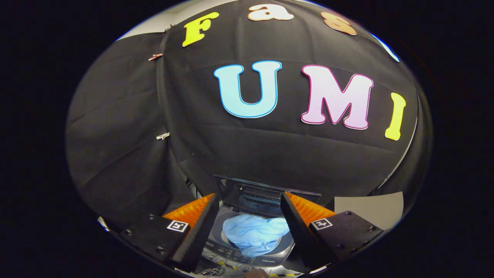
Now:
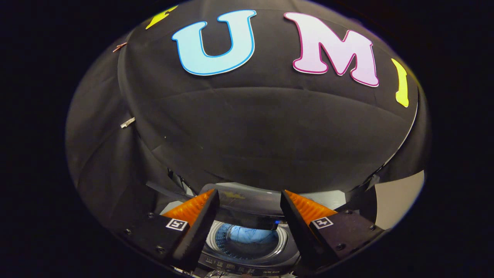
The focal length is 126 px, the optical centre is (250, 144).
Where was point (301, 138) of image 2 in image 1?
[302, 168]
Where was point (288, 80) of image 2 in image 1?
[296, 128]
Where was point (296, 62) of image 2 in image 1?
[303, 115]
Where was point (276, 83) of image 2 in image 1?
[288, 130]
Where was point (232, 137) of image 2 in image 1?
[251, 163]
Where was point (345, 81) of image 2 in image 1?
[338, 128]
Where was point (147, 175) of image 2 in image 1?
[169, 180]
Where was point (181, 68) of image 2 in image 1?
[221, 106]
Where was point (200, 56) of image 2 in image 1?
[237, 100]
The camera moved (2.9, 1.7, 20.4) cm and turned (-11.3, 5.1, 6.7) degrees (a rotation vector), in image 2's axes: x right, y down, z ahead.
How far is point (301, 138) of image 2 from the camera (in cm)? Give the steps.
Same point in image 1: (302, 168)
Lens distortion: too large to triangulate
Estimated depth ≈ 48.8 cm
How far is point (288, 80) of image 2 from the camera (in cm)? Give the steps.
Same point in image 1: (296, 128)
Lens distortion: too large to triangulate
Estimated depth ≈ 33.8 cm
